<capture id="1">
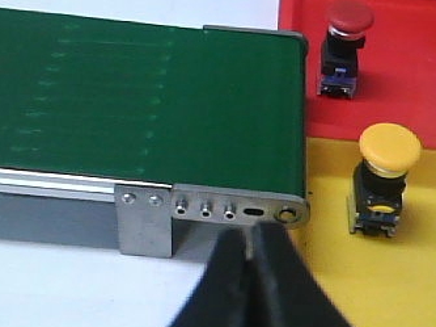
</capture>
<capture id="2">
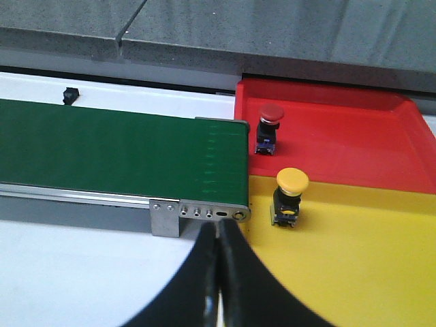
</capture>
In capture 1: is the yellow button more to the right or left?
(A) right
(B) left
A
